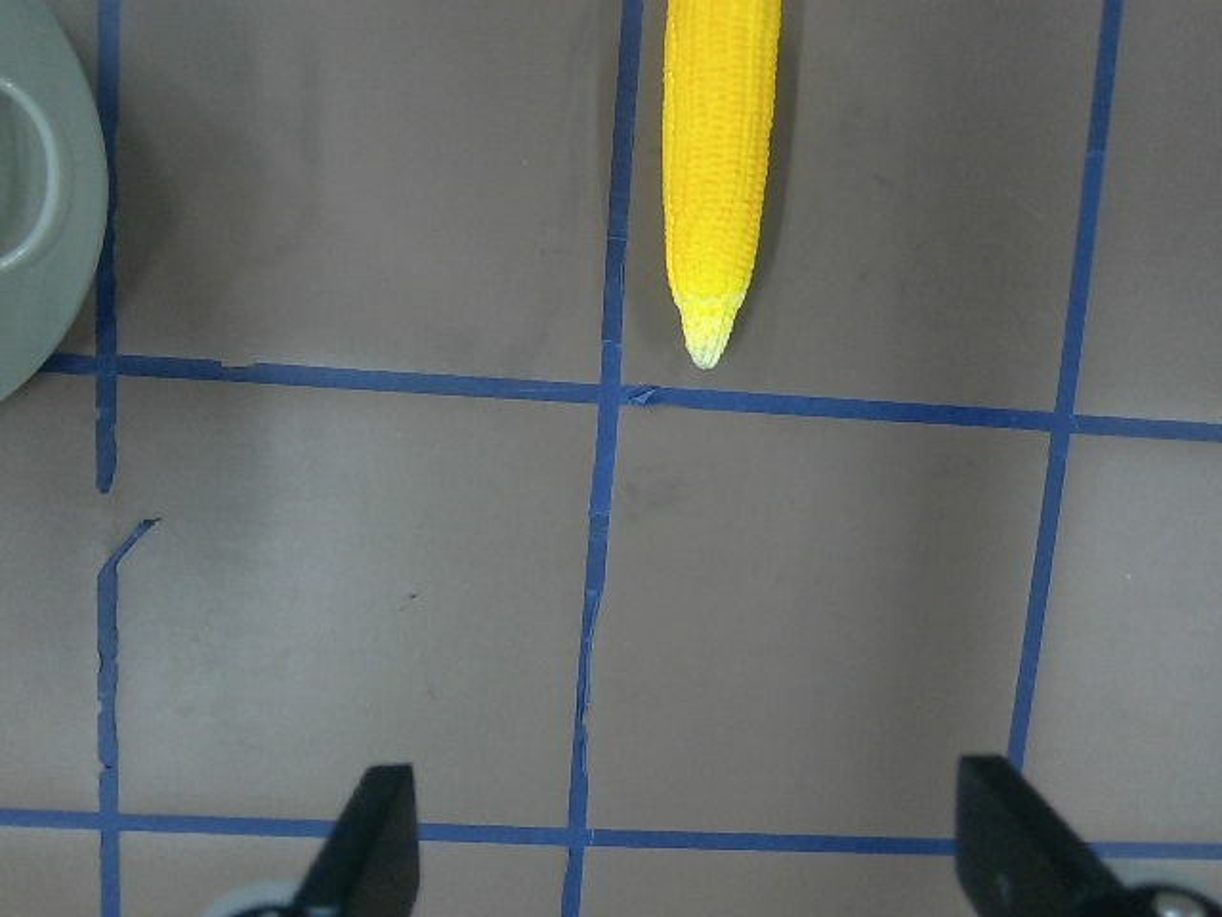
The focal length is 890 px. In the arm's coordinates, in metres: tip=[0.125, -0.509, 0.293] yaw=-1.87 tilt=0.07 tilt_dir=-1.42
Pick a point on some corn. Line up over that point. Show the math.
Corn: pixel (718, 85)
Spot straight below the gripper: (605, 534)
Gap right in the picture ≈ 0.050 m
Gap up in the picture ≈ 0.202 m
Picture right, in the arm's axes = (cos(yaw), sin(yaw)) = (cos(-1.87), sin(-1.87)) = (-0.295, -0.956)
Picture up, in the arm's axes = (-sin(yaw), cos(yaw)) = (0.956, -0.295)
Move = gap right * picture right + gap up * picture up = 0.050 * (-0.295, -0.956) + 0.202 * (0.956, -0.295) = (0.178, -0.107) m
Target = tip + move = (0.125, -0.509) + (0.178, -0.107) = (0.303, -0.616) m
Length of the move = sqrt(0.178^2 + (-0.107)^2) = 0.208 m
Lined up already (within 0.02 m)? 0.208 >= 0.02, so no
